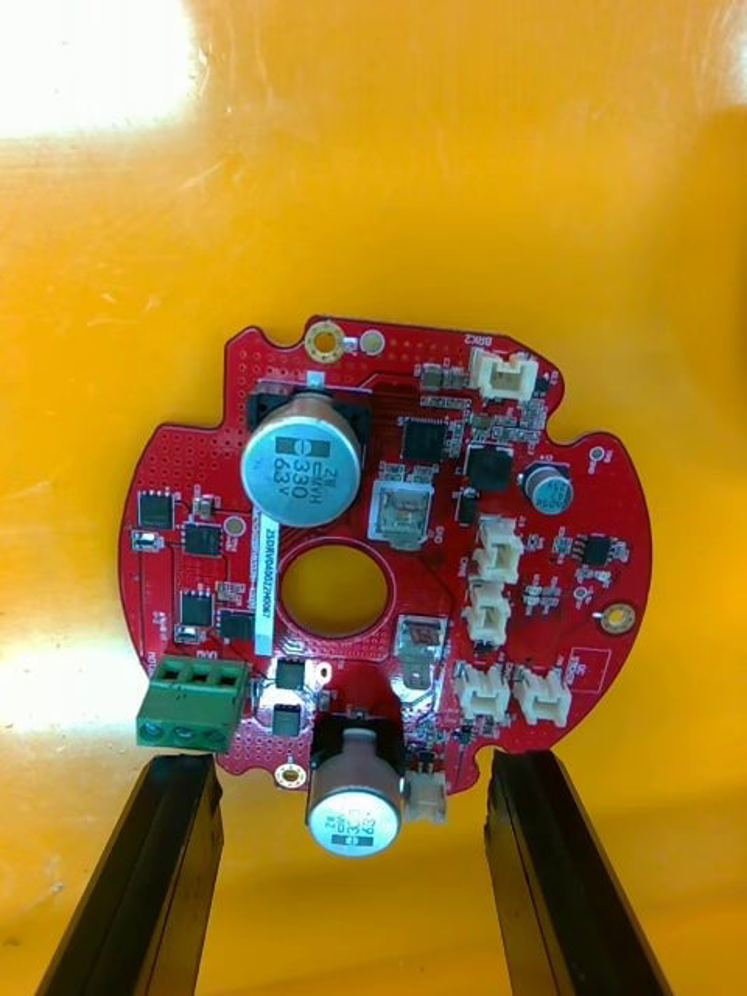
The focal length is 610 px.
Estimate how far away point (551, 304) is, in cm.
10.1
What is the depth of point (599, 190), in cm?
9.6
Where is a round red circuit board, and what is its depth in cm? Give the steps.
Location: (389, 559)
Edges: (181, 425), (588, 712)
Size in the image = √((588 − 181)² + (712 − 425)²) = 498 px
True size ≈ 9.0 cm
Depth = focal length × true size ÷ size in the image = 610 × 9.0 ÷ 498 = 11.0 cm
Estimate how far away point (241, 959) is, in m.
0.148
